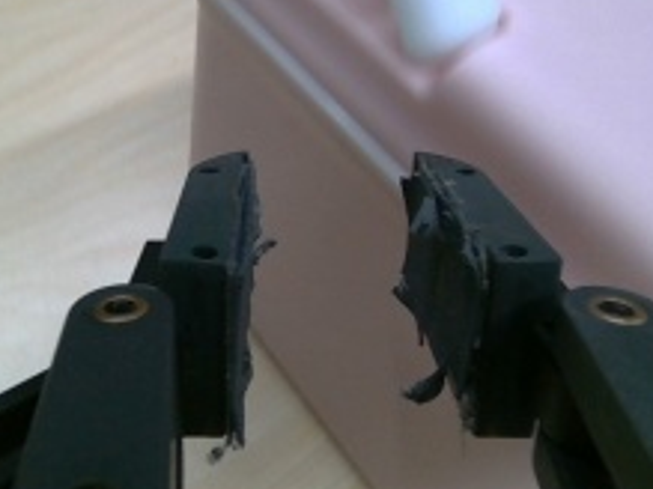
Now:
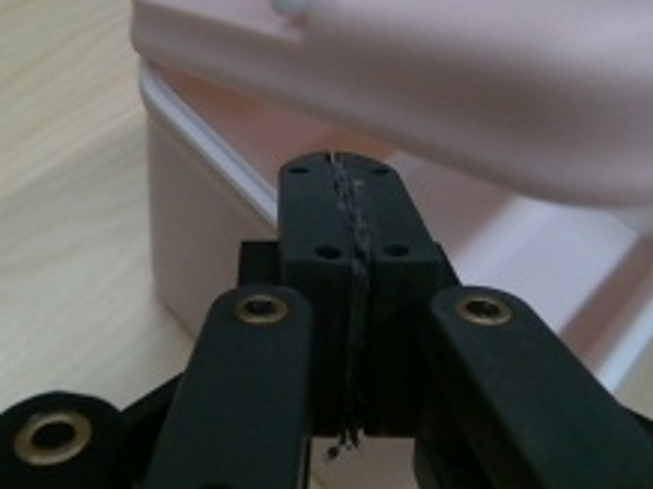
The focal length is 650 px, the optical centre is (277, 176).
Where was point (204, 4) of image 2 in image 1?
moved
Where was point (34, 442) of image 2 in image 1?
on the gripper
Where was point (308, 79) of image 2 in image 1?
moved
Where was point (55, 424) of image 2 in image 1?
on the gripper
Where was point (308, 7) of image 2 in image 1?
moved
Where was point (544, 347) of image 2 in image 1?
on the gripper
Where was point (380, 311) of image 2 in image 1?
on the gripper
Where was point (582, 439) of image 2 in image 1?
on the gripper
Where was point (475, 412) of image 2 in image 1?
on the gripper
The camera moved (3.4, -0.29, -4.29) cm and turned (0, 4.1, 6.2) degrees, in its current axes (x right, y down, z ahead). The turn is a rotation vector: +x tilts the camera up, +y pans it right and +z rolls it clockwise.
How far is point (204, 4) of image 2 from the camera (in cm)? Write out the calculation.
Match in image 1: it moved, so can't triangulate
Depth ≈ 15.3 cm
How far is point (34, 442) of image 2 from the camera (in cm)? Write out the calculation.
Match in image 1: it moves with the camera, so can't triangulate
Depth ≈ 5.8 cm
